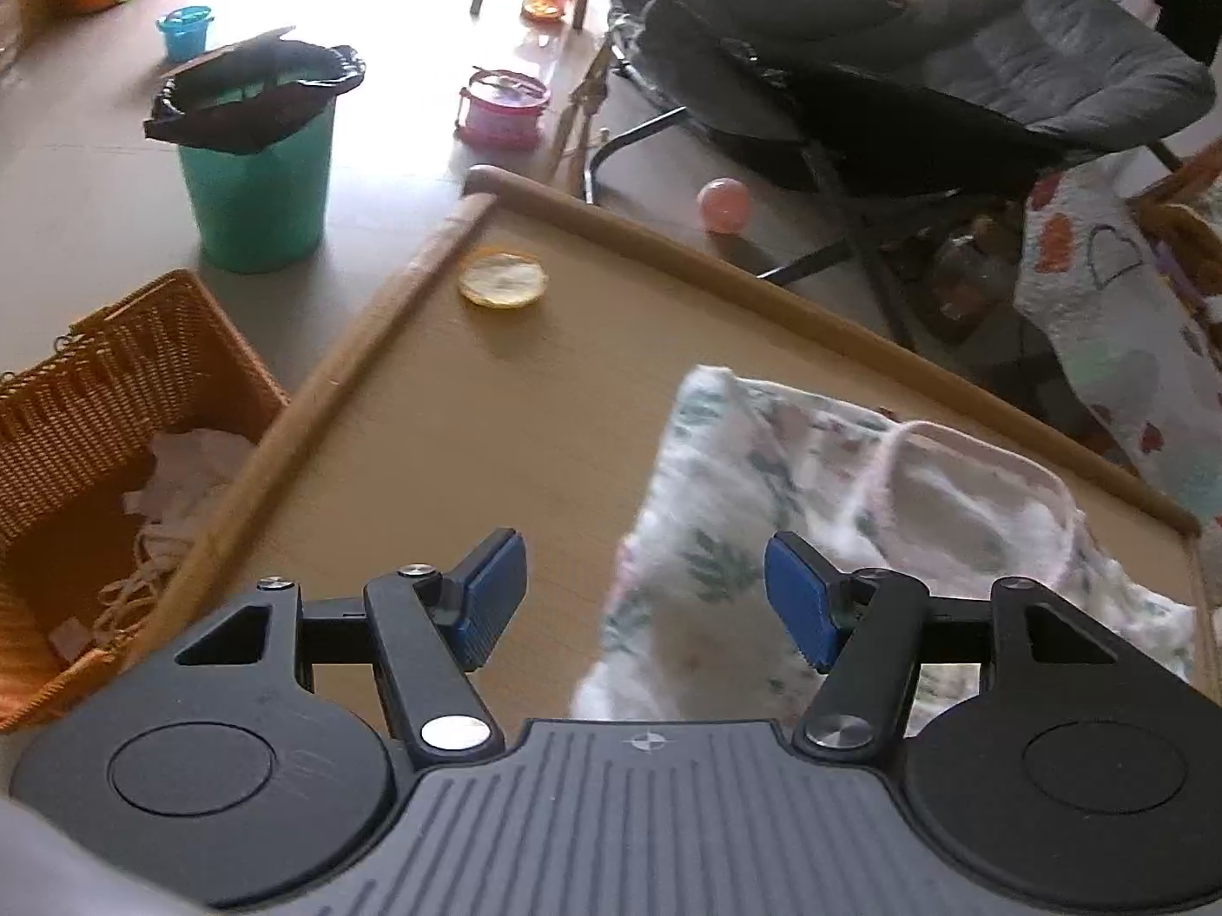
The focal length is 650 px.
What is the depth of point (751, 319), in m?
0.280
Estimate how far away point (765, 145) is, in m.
0.622
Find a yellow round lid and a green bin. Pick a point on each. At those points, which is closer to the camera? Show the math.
Yellow round lid: at (501, 280), depth ≈ 24.3 cm
Green bin: at (257, 178), depth ≈ 62.8 cm
Comparison: 24.3 < 62.8
Closer to the camera: yellow round lid
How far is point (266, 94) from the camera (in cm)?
55.7
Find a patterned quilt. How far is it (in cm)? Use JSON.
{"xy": [1135, 352], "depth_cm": 73.5}
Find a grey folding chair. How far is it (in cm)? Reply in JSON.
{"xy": [919, 72], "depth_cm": 87.0}
